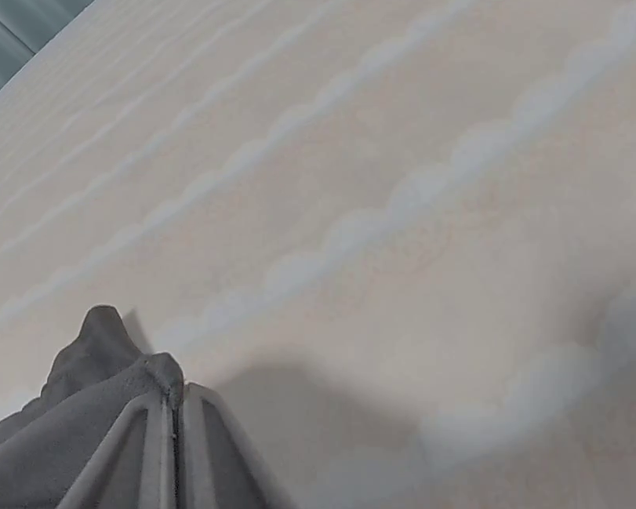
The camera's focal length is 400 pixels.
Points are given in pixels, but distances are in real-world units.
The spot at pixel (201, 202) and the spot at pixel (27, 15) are 1399 millimetres apart.
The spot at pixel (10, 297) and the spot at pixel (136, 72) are 246 millimetres apart.
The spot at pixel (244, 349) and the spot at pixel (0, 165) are 529 millimetres apart.
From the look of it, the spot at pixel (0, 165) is 442 millimetres from the camera.
